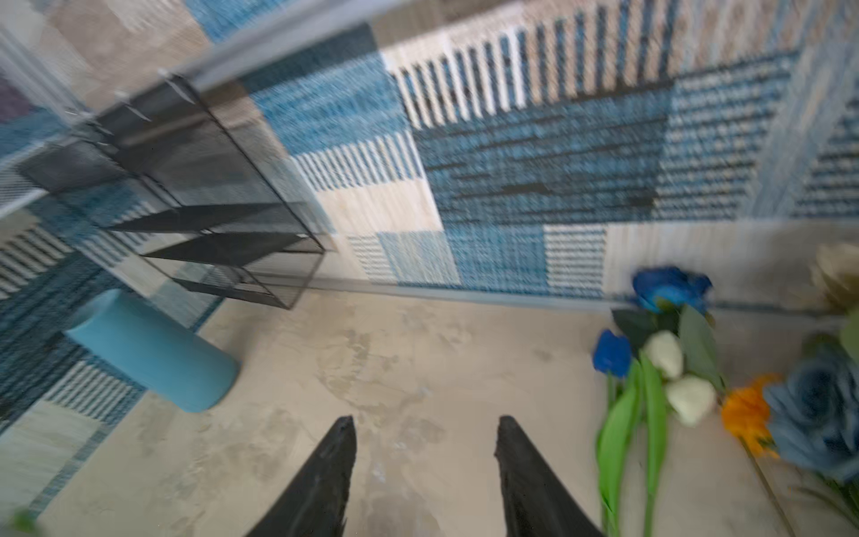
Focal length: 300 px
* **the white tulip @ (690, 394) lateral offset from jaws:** right: 25 centimeters
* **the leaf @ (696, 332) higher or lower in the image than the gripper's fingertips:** higher
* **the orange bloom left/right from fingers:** right: 27 centimeters
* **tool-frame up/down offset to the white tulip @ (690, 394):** down: 14 centimeters
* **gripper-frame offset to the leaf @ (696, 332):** right: 27 centimeters, down: 10 centimeters and forward: 17 centimeters
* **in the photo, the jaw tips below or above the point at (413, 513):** above
